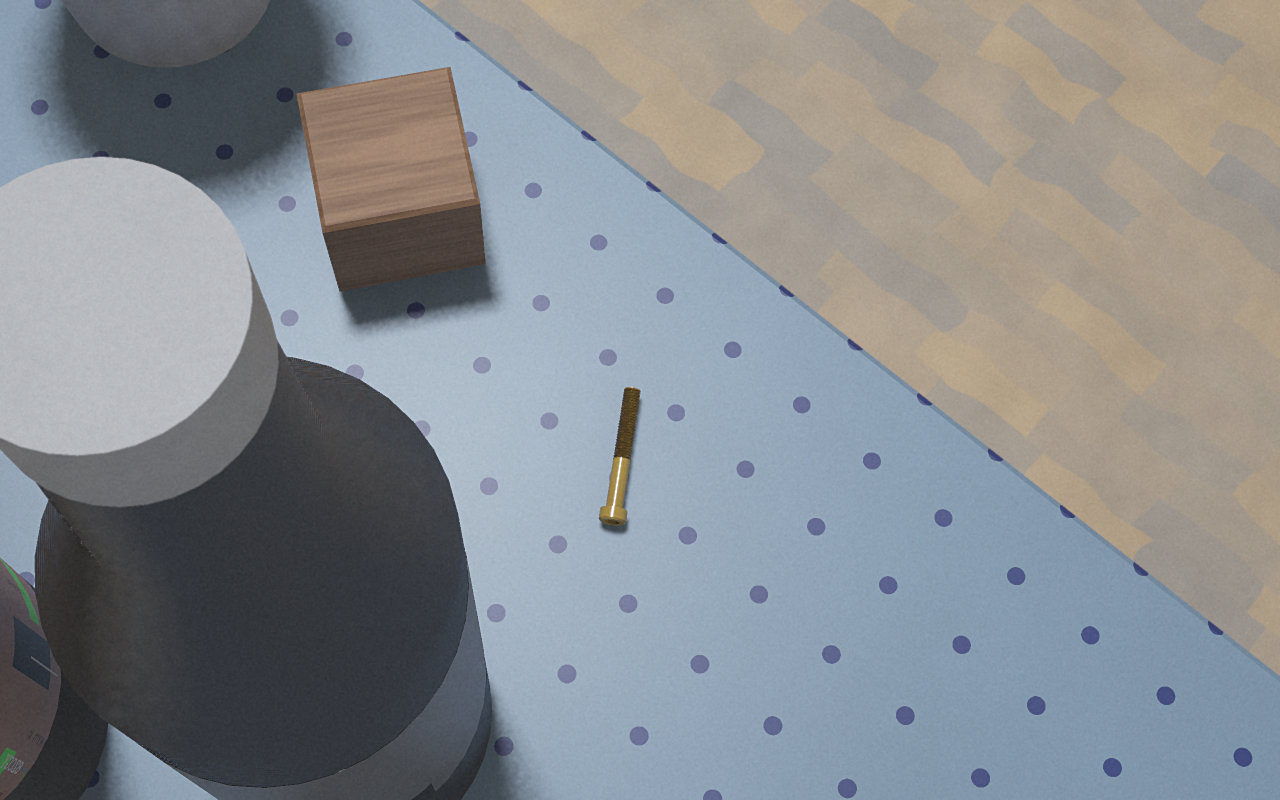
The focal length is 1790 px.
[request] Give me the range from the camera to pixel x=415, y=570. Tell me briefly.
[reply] Estimated at 0.242 m.
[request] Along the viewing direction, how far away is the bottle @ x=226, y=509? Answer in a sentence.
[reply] That's 0.190 m.
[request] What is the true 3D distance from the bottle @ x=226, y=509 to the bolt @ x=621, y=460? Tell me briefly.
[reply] Around 0.215 m.
